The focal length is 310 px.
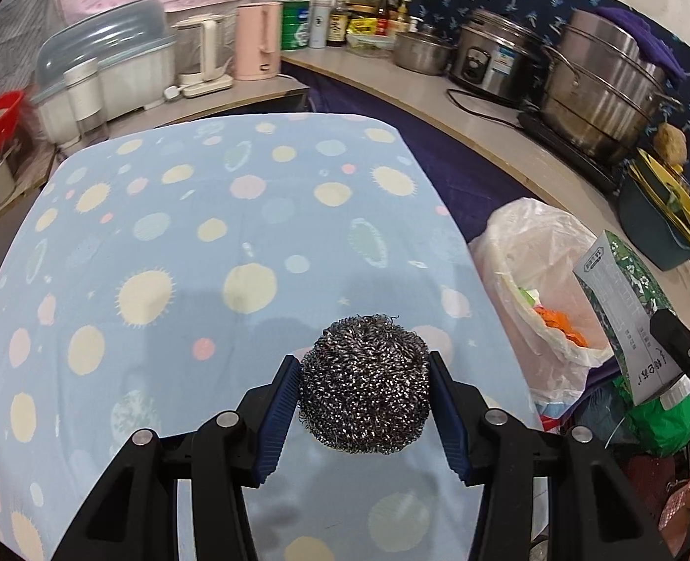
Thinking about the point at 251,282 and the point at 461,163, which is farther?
the point at 461,163

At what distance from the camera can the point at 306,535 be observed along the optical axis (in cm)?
15.6

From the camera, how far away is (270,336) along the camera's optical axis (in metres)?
0.247

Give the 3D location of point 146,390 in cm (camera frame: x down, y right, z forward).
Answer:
(9.0, -16.4, 19.9)

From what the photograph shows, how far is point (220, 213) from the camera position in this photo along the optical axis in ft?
1.061

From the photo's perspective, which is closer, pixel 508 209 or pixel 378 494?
pixel 378 494

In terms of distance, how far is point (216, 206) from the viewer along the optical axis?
12.99 inches

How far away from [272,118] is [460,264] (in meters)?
0.396

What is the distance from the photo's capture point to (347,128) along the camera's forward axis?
0.476m

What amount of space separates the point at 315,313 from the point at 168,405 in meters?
0.150

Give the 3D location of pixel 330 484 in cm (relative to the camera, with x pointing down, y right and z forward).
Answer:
(14.5, -1.2, 18.2)

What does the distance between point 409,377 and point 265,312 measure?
0.186 meters

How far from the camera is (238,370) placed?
225mm

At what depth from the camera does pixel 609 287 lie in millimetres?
151

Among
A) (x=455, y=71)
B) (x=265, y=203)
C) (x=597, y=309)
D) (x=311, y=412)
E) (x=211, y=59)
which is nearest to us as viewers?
(x=311, y=412)

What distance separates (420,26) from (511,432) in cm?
136.4

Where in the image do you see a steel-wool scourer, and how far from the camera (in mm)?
[365, 391], 93 mm

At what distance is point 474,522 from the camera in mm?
167
